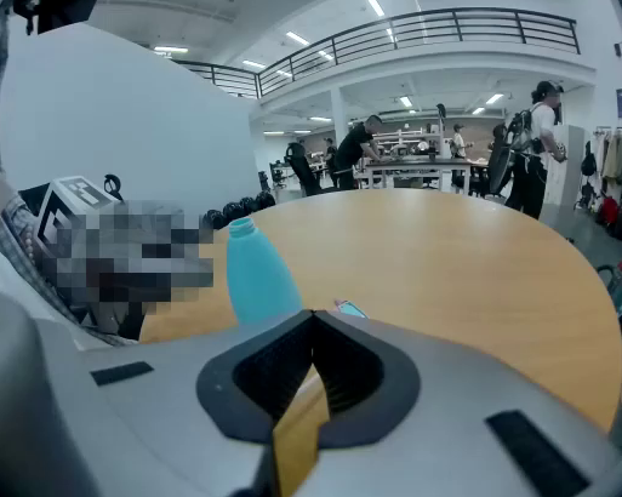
[INFO] farther of point (177, 149) and point (399, 70): point (399, 70)
[INFO] farther of point (216, 132) and point (167, 121): point (216, 132)
[INFO] farther of point (193, 87) and point (268, 75): point (268, 75)
[INFO] dist point (346, 177) to point (167, 121): 8 feet
[INFO] viewer distance to point (346, 177): 7 feet
[INFO] point (193, 87) distance from point (268, 75): 9 feet
